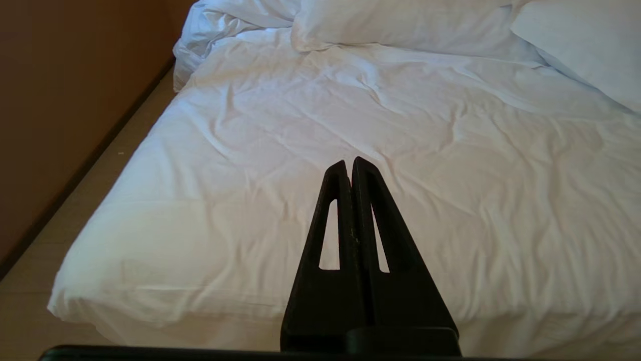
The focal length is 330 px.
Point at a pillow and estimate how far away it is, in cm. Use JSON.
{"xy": [448, 26], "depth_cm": 94.4}
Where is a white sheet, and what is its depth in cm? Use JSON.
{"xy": [502, 147], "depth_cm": 65.3}
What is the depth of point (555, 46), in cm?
83.4
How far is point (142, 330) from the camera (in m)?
0.51
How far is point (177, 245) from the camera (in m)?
0.51
